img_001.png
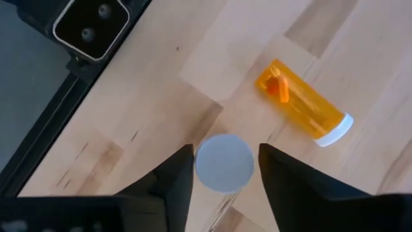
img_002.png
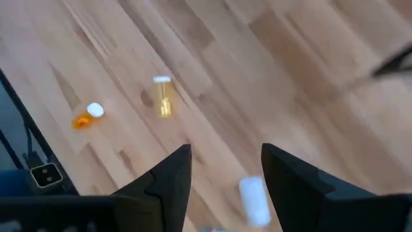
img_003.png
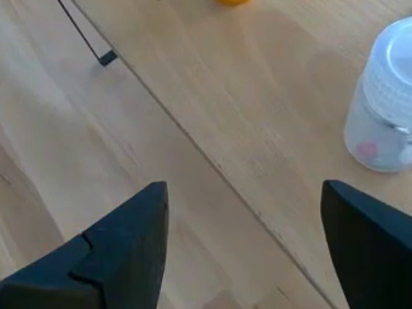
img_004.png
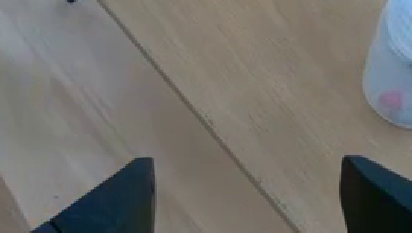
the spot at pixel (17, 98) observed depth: 14.7 in
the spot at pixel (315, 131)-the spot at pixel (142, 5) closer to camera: The spot at pixel (315, 131)
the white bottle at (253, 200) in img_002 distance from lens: 11.8 in
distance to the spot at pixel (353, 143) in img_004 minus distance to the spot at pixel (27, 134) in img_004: -7.5 in
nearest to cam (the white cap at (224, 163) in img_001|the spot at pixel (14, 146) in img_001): The white cap at (224, 163) in img_001
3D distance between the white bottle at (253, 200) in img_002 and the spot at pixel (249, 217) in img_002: 1.3 in
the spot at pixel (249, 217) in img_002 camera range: 12.3 in
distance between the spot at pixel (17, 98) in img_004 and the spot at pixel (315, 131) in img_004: 10.6 in
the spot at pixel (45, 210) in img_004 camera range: 13.2 in
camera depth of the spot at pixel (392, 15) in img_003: 7.8 in
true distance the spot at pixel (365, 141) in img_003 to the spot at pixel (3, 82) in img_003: 15.1 in
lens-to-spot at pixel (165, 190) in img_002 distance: 2.5 in
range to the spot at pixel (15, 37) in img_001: 6.6 in
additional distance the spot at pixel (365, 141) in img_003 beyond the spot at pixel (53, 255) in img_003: 3.5 in
